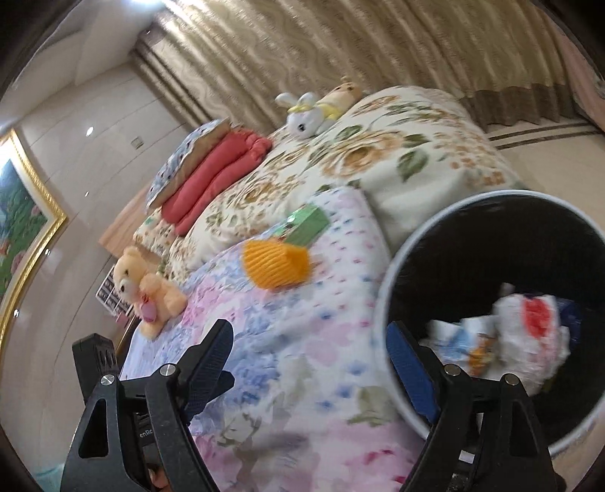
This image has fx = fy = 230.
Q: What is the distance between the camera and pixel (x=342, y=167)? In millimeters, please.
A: 420
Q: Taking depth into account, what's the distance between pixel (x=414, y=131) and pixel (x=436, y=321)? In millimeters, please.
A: 356
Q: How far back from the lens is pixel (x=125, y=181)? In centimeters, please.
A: 119.8
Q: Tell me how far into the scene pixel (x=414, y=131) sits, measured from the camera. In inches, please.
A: 13.8
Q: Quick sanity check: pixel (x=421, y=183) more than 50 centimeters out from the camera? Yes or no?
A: no
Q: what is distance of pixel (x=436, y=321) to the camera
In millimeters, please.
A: 162
